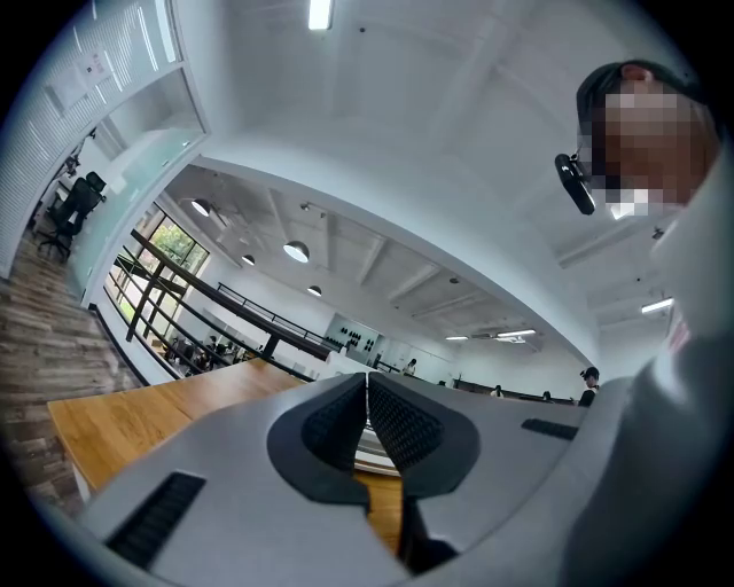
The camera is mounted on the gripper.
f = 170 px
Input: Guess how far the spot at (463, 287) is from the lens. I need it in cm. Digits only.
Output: 432.0
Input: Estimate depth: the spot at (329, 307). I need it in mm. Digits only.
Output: 6810
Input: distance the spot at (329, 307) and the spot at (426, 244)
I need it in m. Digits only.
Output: 5.773
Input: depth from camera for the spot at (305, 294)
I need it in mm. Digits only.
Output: 6736
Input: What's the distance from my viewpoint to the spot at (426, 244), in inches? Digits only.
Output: 59.2
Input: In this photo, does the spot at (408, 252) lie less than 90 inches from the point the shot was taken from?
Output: no
